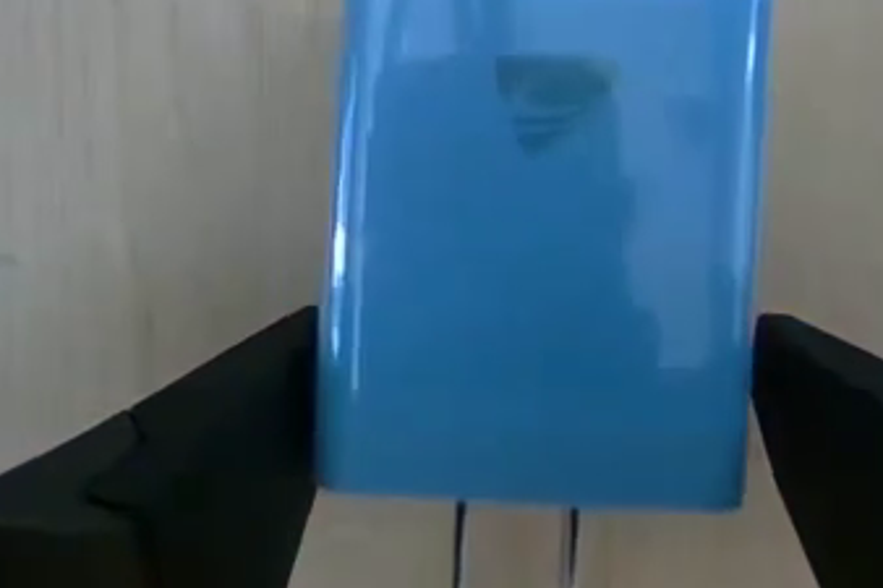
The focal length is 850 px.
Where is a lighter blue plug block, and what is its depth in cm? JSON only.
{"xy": [534, 375], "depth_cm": 8.2}
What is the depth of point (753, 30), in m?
0.08
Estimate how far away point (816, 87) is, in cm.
11.1
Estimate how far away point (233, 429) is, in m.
0.07
